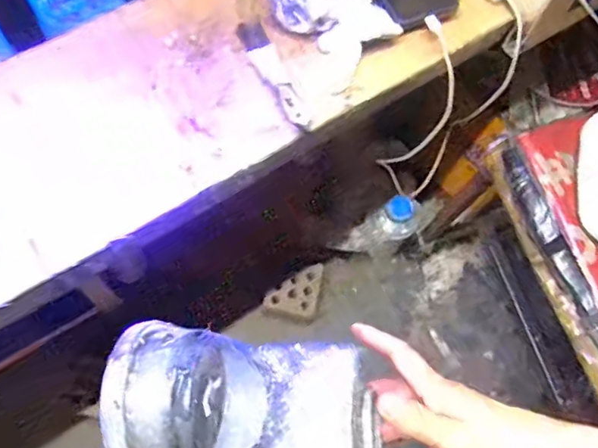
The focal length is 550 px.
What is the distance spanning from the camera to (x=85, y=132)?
530mm

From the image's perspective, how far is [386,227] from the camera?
1.06 meters

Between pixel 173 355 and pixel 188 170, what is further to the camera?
pixel 188 170

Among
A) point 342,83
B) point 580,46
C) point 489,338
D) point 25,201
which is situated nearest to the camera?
point 25,201

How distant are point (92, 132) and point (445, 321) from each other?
35.99 inches

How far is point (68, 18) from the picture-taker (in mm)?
620

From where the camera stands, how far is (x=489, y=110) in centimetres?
99.2

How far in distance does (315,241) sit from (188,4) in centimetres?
62.3

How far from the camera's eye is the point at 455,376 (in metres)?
1.17

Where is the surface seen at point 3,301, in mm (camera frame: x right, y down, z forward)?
(-257, 68, 465)

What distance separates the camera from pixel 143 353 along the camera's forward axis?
0.915 feet

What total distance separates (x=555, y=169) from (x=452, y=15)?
282mm

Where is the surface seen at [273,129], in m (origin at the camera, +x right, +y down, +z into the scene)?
(-0.025, -0.093, 0.535)

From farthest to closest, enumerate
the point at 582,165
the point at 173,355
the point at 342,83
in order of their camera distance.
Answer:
the point at 582,165, the point at 342,83, the point at 173,355

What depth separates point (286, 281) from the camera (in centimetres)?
112.2

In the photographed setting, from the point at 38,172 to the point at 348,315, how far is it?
31.39 inches

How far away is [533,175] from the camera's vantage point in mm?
753

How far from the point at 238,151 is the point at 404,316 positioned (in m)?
0.78

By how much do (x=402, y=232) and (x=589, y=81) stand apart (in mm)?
429

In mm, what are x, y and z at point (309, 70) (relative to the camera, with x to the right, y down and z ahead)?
(10, -158, 560)

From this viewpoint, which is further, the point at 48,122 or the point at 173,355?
the point at 48,122

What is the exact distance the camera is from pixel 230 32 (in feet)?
1.89

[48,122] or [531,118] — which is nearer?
[48,122]
